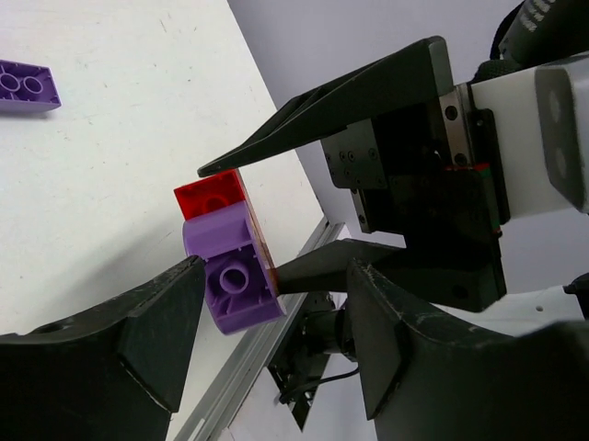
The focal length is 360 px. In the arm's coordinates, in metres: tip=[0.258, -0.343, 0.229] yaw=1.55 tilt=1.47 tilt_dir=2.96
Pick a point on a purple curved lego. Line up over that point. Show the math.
Purple curved lego: at (231, 280)
Going straight down, the gripper lands at: (222, 277)
Error right in the image ~ 0.009 m
Error up in the image ~ 0.001 m
Image right, in the arm's axes = (cos(yaw), sin(yaw)) = (cos(1.55), sin(1.55)) = (0.021, 1.000)
Image up, in the arm's axes = (-sin(yaw), cos(yaw)) = (-1.000, 0.021)
Move = error right * image right + error up * image up = 0.009 * (0.021, 1.000) + 0.001 * (-1.000, 0.021) = (-0.001, 0.009) m
New position = tip + move = (0.258, -0.343) + (-0.001, 0.009) = (0.257, -0.334) m
Distance to move = sqrt((-0.001)**2 + 0.009**2) = 0.009 m
Lined up to begin with (within 0.02 m)? 0.009 < 0.02, so yes
